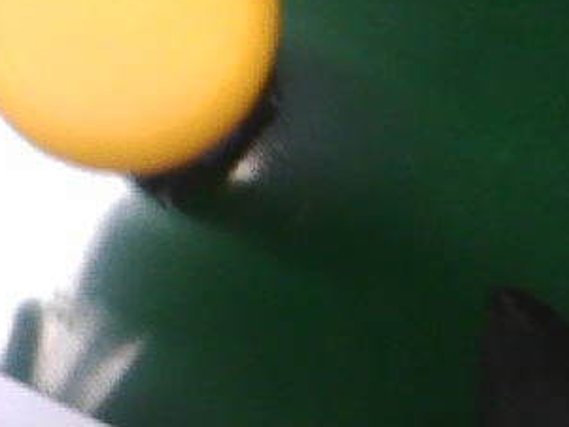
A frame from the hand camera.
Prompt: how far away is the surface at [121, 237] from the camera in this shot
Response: 0.181 m

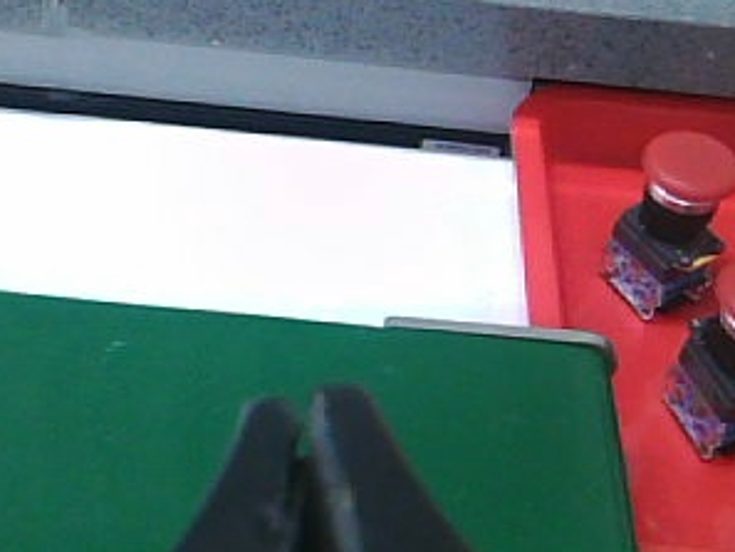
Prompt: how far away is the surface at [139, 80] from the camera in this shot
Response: 0.578 m

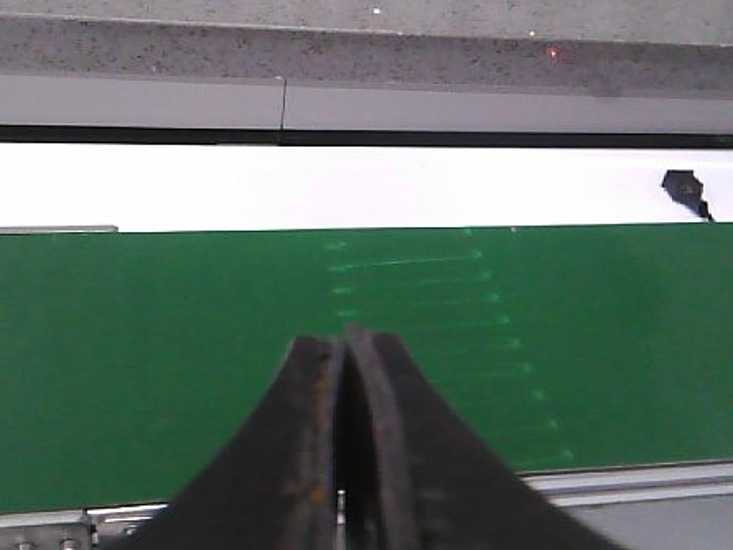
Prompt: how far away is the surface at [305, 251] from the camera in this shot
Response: 0.407 m

